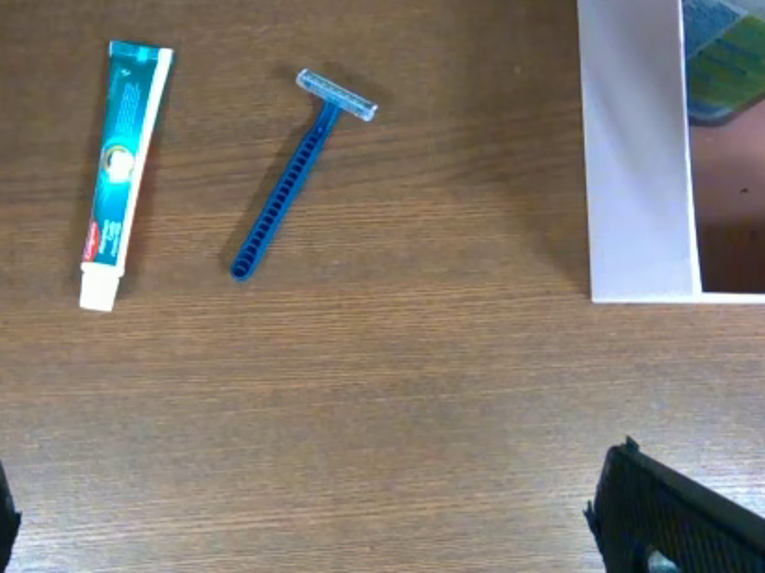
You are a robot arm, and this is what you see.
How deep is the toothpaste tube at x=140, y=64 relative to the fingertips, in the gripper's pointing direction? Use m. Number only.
0.271
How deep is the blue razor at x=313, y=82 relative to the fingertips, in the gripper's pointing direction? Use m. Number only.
0.256
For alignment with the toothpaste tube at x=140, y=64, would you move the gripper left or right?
left
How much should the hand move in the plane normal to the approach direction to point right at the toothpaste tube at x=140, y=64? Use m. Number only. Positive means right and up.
[-0.090, 0.028]
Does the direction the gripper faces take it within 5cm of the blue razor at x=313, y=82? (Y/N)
Y
